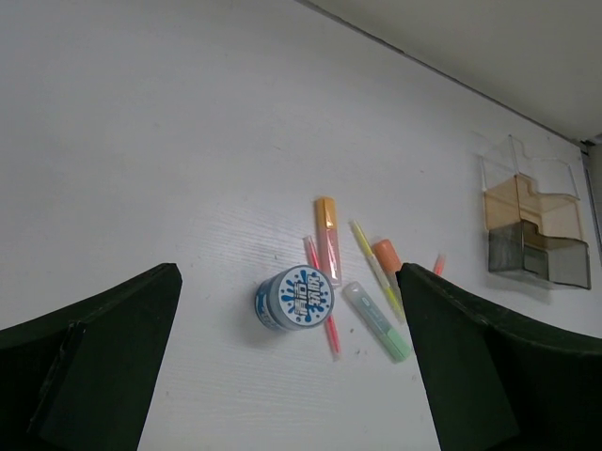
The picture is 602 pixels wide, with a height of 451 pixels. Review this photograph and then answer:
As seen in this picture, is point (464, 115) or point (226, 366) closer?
point (226, 366)

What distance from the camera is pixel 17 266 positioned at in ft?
1.086

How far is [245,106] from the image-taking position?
18.83 inches

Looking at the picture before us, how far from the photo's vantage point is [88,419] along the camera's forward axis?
88 millimetres

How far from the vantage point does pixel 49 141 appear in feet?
1.215

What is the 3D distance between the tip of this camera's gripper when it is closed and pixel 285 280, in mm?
214

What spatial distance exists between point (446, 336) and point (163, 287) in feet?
0.316

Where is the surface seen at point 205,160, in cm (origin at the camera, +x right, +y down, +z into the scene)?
(-11.6, -8.4, 43.5)

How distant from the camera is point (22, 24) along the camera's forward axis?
15.39 inches

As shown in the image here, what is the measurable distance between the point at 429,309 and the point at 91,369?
0.097m

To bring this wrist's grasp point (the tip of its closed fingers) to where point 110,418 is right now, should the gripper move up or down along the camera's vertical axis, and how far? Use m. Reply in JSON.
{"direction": "down", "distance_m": 0.034}

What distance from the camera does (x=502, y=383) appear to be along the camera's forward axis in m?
0.075

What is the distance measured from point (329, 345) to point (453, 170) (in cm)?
36.9

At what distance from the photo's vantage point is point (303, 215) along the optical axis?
1.538ft

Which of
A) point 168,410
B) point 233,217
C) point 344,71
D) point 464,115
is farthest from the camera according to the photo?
point 464,115

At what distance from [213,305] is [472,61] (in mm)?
631

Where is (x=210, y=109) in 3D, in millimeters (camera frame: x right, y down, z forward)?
(-116, -151, 456)

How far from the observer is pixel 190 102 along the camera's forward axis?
44.8 cm

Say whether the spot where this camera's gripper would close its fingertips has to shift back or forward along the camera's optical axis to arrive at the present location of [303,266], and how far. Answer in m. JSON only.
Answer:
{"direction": "forward", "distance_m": 0.223}

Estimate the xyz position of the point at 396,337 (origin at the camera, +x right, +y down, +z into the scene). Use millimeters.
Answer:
(117, 134, 461)

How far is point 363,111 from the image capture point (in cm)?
56.4

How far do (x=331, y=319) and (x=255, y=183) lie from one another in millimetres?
189

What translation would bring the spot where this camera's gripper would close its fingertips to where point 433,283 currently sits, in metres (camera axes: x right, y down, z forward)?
(0.047, 0.001, -0.032)

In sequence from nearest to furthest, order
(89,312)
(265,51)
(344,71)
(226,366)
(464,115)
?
(89,312) < (226,366) < (265,51) < (344,71) < (464,115)

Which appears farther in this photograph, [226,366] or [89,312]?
[226,366]

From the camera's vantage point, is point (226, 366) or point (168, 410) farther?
point (226, 366)

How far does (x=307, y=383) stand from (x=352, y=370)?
0.061 metres
